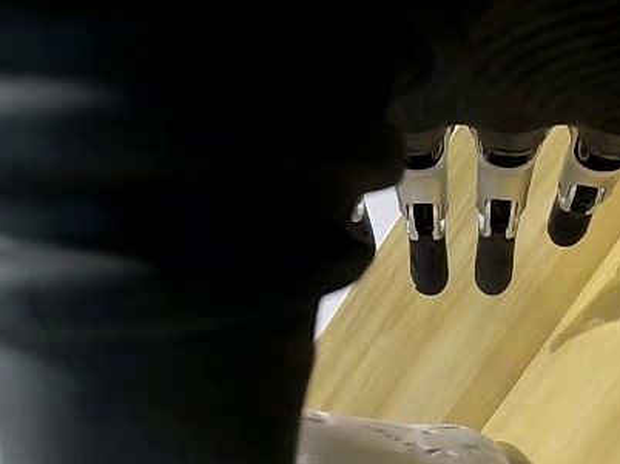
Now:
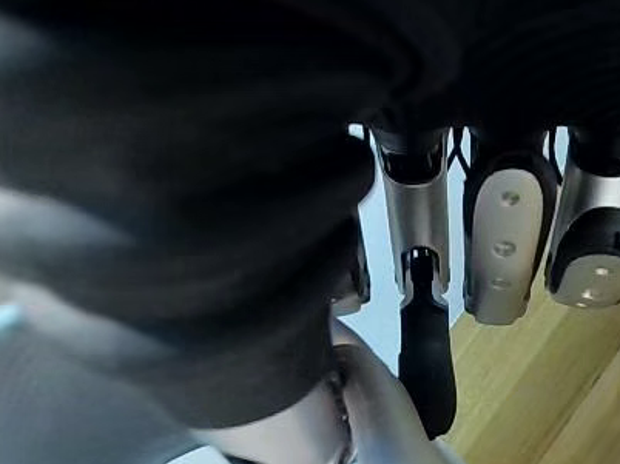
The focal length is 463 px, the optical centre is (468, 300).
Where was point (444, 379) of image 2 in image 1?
on the gripper
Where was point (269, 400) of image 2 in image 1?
on the gripper
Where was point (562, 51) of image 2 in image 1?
on the gripper
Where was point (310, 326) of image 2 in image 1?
on the gripper
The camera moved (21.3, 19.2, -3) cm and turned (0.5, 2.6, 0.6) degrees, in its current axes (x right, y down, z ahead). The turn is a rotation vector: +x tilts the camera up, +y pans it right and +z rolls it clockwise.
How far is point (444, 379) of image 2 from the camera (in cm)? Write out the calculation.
Same point in image 1: it moves with the camera, so can't triangulate
Estimated depth ≈ 11.1 cm
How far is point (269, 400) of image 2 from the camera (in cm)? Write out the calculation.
Same point in image 1: it moves with the camera, so can't triangulate
Estimated depth ≈ 7.0 cm
